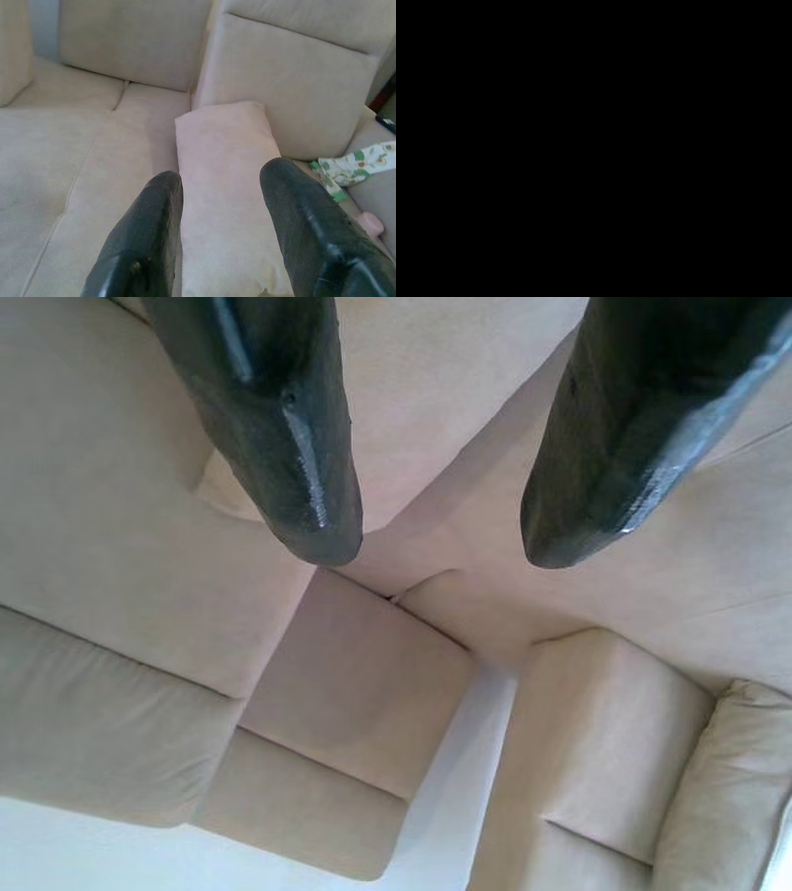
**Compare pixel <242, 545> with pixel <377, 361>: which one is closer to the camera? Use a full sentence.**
Of pixel <242, 545> and pixel <377, 361>, the lower depth value goes to pixel <377, 361>.

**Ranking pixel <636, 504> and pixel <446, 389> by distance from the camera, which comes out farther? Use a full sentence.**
Seen from the camera, of pixel <636, 504> and pixel <446, 389> the further one is pixel <446, 389>.

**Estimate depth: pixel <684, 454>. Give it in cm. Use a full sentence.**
The z-distance from the camera to pixel <684, 454> is 6.3 cm.

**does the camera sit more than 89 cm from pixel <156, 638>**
No

